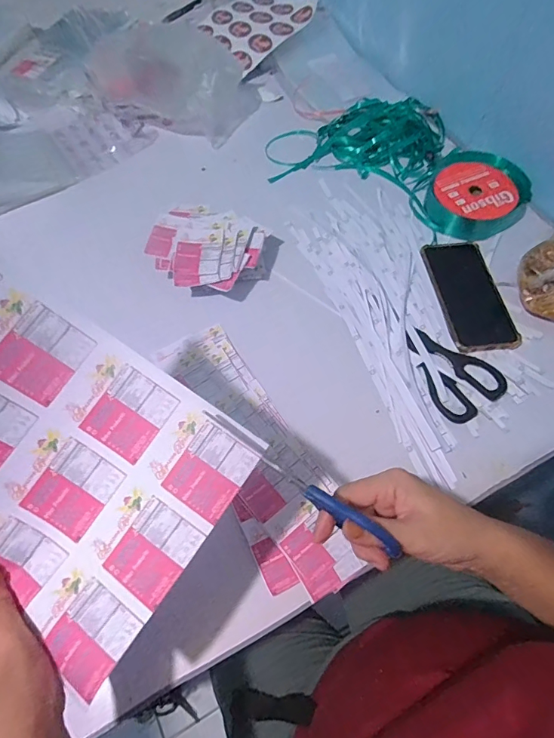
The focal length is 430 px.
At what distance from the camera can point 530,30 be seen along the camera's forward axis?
1.807 ft

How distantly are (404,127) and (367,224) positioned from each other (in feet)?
0.702

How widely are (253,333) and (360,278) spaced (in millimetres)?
163

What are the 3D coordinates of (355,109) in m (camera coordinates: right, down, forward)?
(0.131, -0.435, 0.724)

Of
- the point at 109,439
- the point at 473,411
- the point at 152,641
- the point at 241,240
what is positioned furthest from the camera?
the point at 241,240

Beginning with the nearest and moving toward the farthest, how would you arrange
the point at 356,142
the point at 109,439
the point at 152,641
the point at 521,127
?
the point at 109,439 < the point at 152,641 < the point at 521,127 < the point at 356,142

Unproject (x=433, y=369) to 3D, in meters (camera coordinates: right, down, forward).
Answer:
(0.183, 0.000, 0.504)

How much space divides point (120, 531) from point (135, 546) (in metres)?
0.015

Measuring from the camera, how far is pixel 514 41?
1.897 ft

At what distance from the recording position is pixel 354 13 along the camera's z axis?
0.816 metres

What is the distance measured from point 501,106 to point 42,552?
79.7 cm

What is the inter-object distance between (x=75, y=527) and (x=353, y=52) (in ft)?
3.108

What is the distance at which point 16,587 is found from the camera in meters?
0.301

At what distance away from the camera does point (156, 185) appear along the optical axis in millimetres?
702

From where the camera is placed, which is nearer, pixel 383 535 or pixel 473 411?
pixel 383 535

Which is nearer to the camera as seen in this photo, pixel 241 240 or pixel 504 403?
pixel 504 403

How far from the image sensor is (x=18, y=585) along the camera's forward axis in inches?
11.91

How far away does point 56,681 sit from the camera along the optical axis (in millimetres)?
280

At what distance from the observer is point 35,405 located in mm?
307

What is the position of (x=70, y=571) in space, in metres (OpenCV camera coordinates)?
(-0.144, 0.142, 0.302)

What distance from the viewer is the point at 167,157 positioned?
728mm

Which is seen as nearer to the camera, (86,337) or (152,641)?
(86,337)

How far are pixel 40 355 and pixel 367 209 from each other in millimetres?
509
